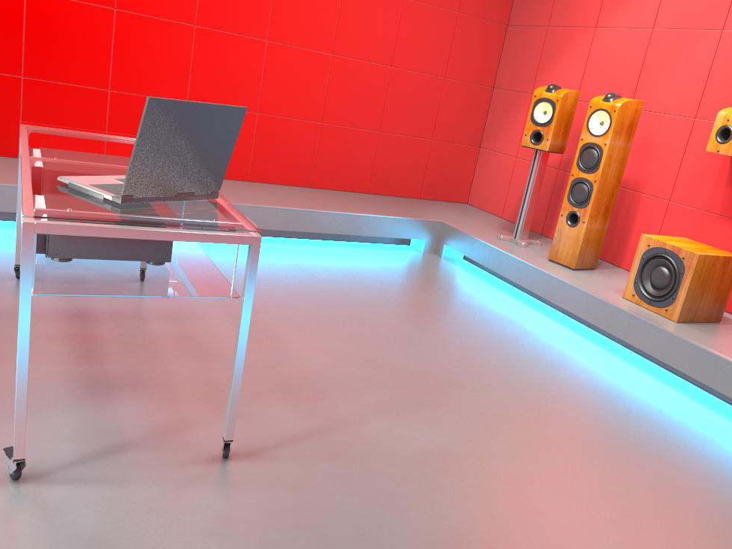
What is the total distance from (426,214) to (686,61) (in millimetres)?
1956

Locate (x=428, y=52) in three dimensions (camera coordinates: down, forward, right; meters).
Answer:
(-1.74, 5.23, 0.49)

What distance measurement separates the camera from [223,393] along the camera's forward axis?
7.54 ft

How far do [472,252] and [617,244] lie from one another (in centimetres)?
95

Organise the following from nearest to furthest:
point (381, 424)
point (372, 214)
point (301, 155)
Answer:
point (381, 424) → point (372, 214) → point (301, 155)

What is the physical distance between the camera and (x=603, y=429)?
2560 millimetres

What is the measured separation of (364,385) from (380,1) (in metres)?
3.41

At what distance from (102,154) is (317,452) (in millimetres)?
1291

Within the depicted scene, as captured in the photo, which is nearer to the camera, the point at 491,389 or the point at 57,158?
the point at 57,158

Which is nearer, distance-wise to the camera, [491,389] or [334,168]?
[491,389]

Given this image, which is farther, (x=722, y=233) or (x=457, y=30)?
(x=457, y=30)

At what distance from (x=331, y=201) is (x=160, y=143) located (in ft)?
10.2

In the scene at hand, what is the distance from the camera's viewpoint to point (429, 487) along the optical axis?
1.97 meters

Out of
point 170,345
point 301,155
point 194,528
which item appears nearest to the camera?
point 194,528

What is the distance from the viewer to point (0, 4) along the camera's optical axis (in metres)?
3.93

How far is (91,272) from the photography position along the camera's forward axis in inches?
71.2

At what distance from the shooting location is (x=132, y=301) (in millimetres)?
2948

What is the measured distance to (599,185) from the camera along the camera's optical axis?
12.8ft

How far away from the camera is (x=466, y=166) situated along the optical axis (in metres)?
5.74

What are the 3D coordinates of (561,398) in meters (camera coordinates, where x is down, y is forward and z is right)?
(0.52, 2.78, 0.82)

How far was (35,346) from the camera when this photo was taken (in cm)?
238

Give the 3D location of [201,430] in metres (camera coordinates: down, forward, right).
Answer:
(0.48, 2.04, -0.50)

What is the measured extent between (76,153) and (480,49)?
395 centimetres
